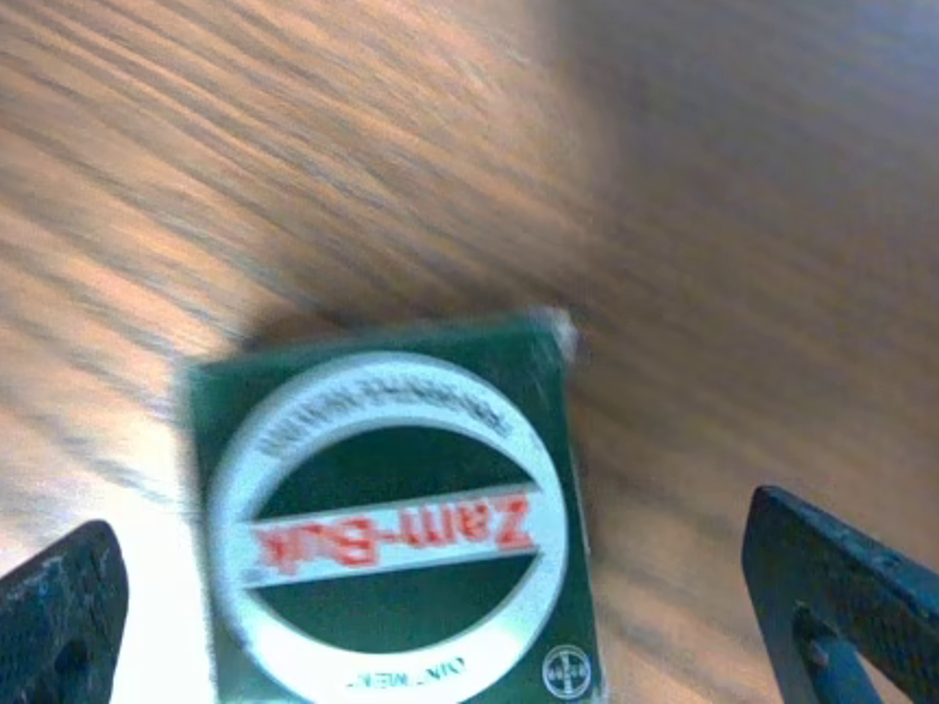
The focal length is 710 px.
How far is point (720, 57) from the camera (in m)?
0.147
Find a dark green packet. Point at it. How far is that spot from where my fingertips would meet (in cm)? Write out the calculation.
Where the fingertips would meet: pixel (410, 568), depth ≈ 9.5 cm
Dark green packet: pixel (397, 550), depth ≈ 10.9 cm
Ahead = object depth − fingertip depth = 10.9 − 9.5 = 1.4 cm
Right of the fingertips ≈ -0.2 cm
Down from the fingertips ≈ 0.2 cm
Straight-line distance = √(ahead² + right² + down²) = √(1.4² + (-0.2)² + 0.2²) = 1.4 cm
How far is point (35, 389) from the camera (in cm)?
13.6
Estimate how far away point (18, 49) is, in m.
0.142
